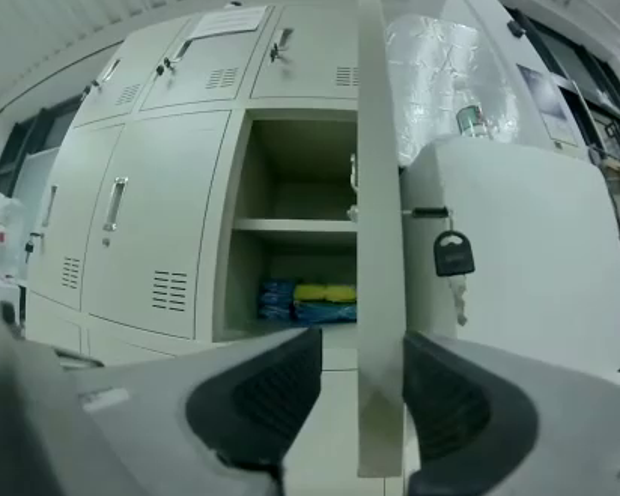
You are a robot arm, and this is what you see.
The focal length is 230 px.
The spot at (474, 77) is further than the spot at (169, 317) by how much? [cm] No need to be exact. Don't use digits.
Seven centimetres

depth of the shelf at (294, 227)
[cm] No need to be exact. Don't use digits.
Forty-one centimetres

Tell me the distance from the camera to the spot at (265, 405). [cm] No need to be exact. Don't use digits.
Seven centimetres

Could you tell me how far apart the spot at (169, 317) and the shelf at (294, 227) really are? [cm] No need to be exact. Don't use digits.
Twenty-six centimetres

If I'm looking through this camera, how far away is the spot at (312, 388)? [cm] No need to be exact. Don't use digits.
Eleven centimetres

